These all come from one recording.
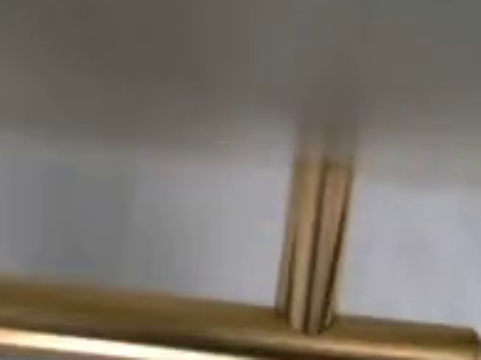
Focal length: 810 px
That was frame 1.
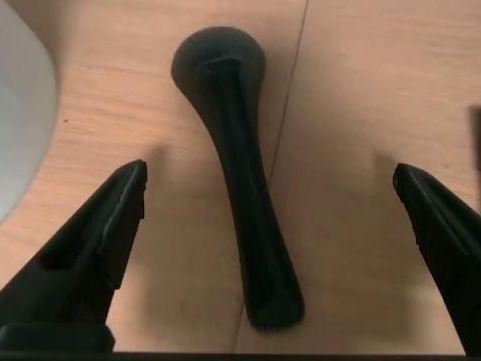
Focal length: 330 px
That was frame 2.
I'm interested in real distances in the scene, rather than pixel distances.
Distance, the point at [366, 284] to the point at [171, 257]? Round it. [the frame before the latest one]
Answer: About 13cm.
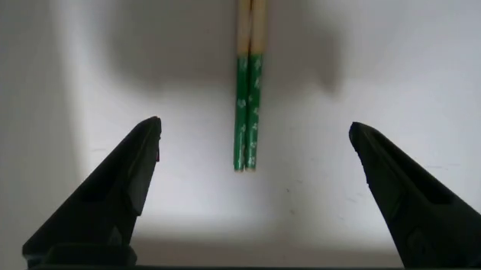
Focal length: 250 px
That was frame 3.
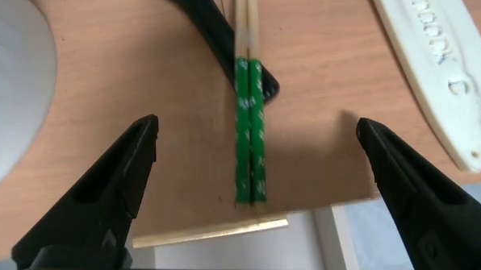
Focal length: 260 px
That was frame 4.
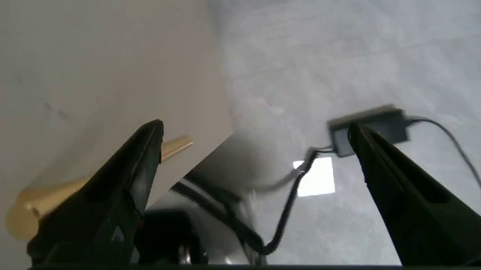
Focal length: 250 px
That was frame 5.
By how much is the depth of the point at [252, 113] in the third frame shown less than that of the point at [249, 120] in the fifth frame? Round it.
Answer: 62cm.
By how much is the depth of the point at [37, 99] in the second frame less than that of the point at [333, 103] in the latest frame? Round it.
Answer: 59cm.
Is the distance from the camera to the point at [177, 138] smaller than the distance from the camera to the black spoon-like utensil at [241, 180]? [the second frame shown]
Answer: No.
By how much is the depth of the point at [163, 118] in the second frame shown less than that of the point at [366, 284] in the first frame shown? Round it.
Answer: 36cm.
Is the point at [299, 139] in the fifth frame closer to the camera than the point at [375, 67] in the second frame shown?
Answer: No.
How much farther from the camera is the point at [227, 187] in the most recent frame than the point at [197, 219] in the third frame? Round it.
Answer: 61cm.
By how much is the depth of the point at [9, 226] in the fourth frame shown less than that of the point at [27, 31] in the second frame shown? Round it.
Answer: 3cm.
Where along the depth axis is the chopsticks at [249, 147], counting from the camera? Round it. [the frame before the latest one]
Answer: About 13cm.
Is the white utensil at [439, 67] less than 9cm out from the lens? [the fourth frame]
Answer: No.
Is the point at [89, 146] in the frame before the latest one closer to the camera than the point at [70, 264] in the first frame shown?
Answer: Yes.
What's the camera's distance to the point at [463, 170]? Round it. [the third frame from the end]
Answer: About 17cm.
